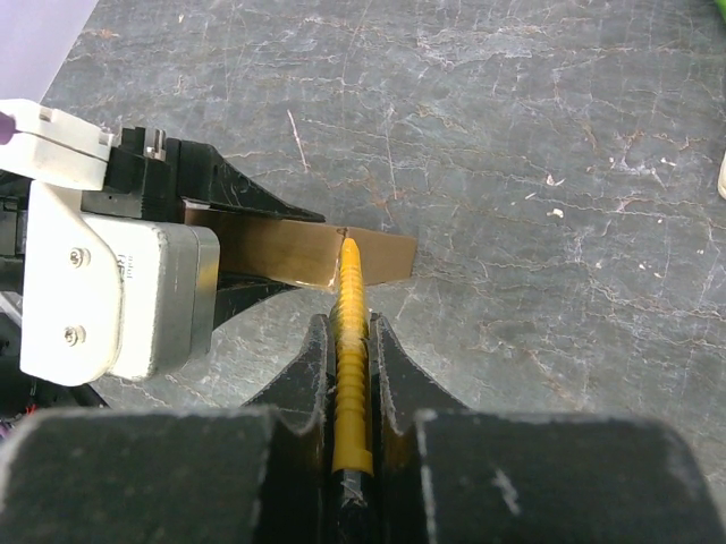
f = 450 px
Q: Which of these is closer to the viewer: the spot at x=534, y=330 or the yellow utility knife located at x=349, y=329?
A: the yellow utility knife located at x=349, y=329
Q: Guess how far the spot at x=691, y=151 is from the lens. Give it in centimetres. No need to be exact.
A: 29 cm
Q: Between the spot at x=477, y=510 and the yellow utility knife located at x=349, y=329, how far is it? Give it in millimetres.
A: 98 mm
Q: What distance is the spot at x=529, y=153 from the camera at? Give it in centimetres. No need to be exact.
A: 33 cm
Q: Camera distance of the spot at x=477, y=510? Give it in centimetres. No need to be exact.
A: 3 cm
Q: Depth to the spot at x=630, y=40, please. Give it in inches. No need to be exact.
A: 13 in
